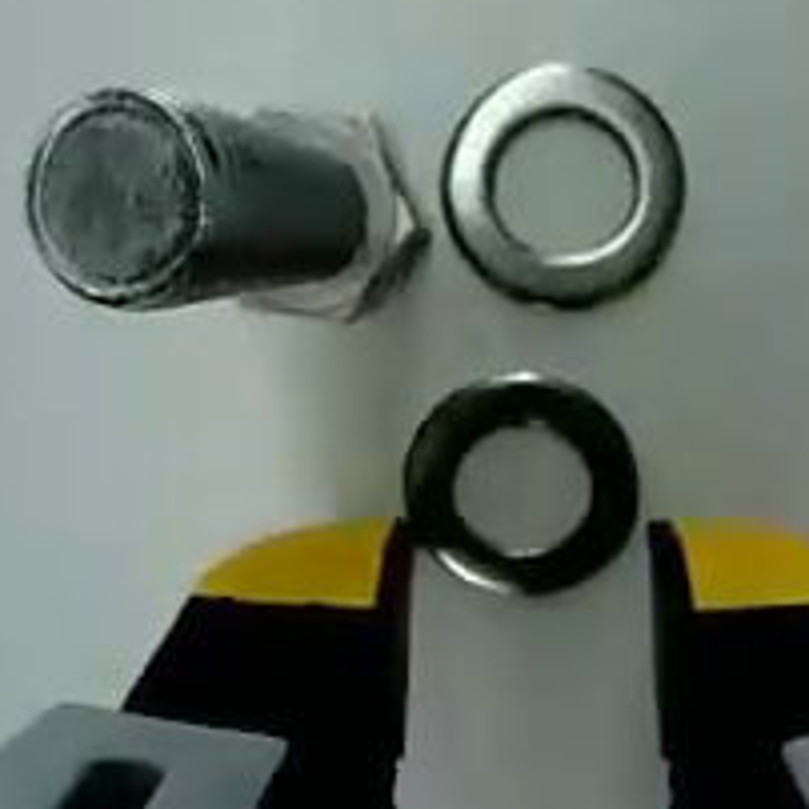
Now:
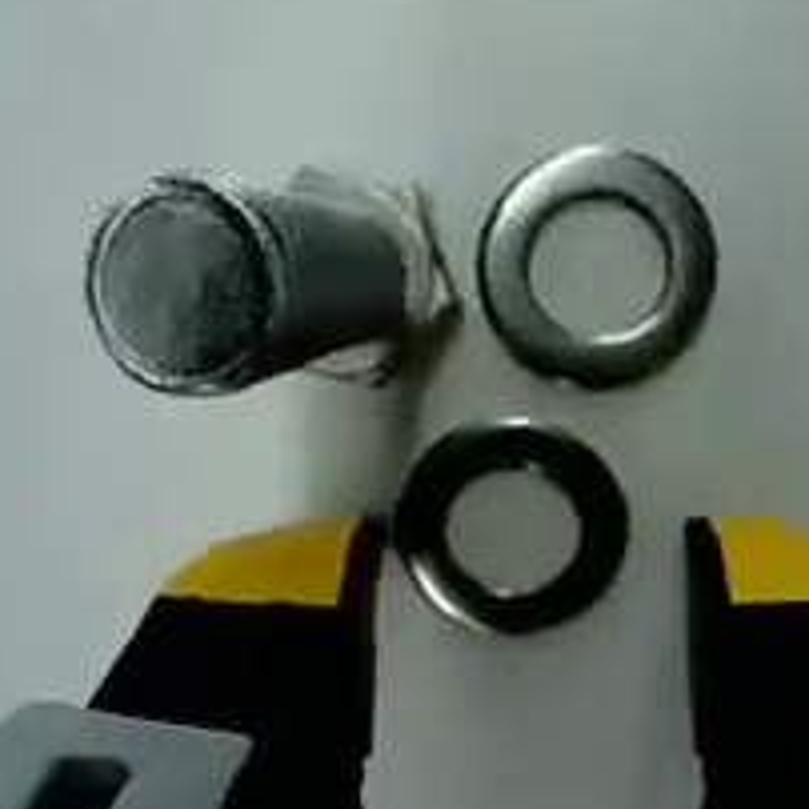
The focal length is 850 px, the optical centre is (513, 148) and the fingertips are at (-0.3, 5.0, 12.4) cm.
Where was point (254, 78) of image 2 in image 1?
[208, 27]
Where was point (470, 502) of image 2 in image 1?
[479, 462]
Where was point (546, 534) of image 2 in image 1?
[558, 491]
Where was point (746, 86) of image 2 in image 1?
out of view
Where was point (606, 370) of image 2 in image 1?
[581, 291]
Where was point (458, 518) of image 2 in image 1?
[468, 479]
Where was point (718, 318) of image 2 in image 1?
[691, 230]
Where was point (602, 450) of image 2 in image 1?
[607, 401]
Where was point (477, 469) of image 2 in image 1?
[484, 427]
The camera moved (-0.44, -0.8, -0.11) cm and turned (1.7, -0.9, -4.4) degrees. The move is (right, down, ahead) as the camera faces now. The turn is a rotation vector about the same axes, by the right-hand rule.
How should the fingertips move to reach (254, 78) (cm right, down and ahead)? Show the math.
Match in image 1: (208, 27)
Lens distortion: too large to triangulate
Depth by eye ≈ 14.2 cm
Right of the camera ≈ -4.5 cm
Down from the camera ≈ -1.2 cm
Offset = (right, down, depth) − fingertips = (-4.5, -1.2, 14.2) − (-0.3, 5.0, 12.4) = (-4.2, -6.2, 1.8) cm
Is that point where the fingertips would close? no
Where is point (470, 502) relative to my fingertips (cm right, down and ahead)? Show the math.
Match in image 1: (479, 462)
Lens distortion: too large to triangulate
Depth by eye ≈ 13.1 cm
Right of the camera ≈ -0.7 cm
Down from the camera ≈ 5.8 cm
Offset = (right, down, depth) − fingertips = (-0.7, 5.8, 13.1) − (-0.3, 5.0, 12.4) = (-0.4, 0.8, 0.7) cm
Is that point where the fingertips would close? maybe
